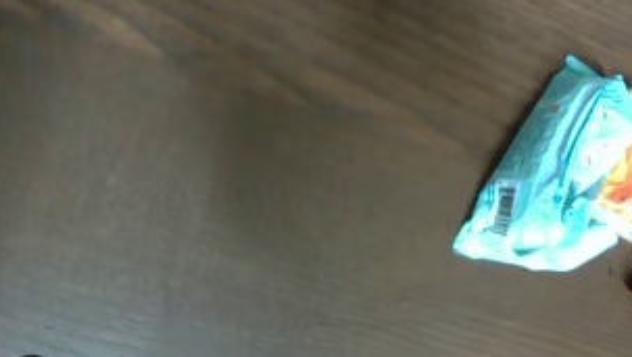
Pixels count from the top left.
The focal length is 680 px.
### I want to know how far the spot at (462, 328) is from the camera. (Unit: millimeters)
337 millimeters.

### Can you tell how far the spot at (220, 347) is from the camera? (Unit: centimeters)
Estimated at 31.8 centimeters.

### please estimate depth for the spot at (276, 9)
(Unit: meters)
Around 0.349 meters.

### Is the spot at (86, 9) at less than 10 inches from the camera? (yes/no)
No.

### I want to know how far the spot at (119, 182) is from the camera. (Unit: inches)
About 12.7 inches from the camera.

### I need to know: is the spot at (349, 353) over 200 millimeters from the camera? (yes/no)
Yes.

